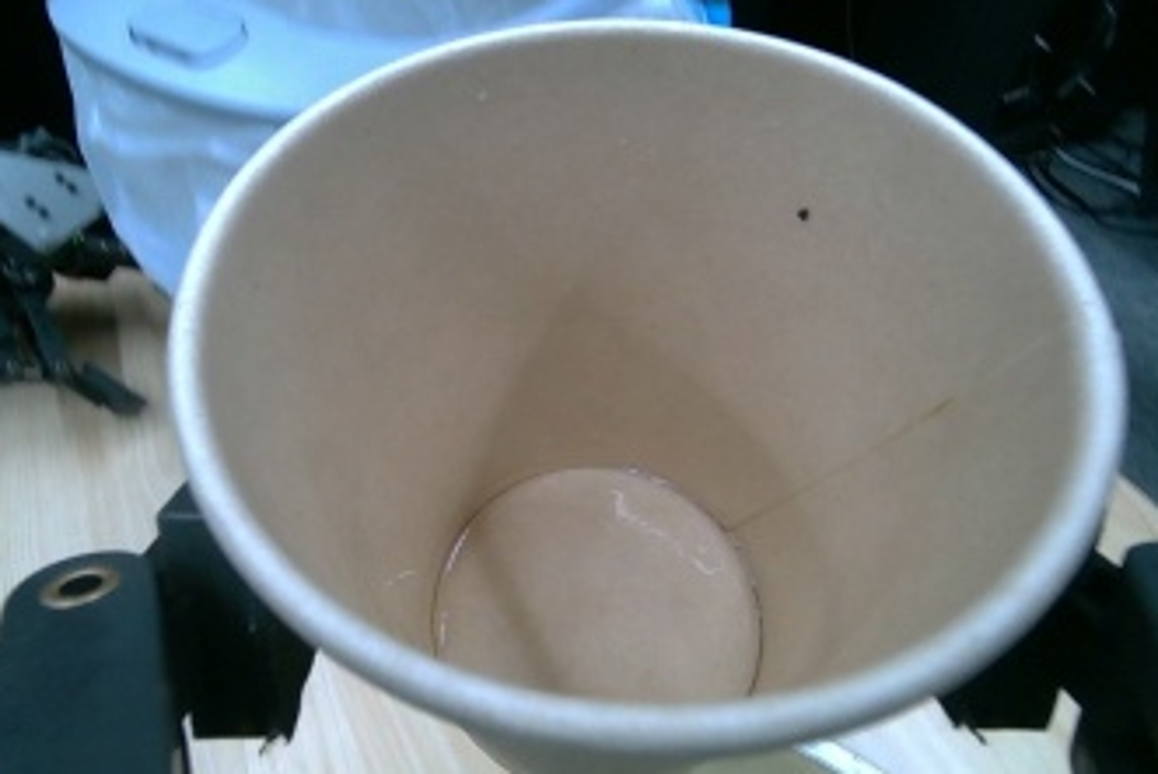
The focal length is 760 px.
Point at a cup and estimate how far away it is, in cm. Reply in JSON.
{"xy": [641, 376], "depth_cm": 14.3}
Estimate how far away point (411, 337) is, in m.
0.110
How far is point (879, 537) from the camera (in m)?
0.091
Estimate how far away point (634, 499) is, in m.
0.158
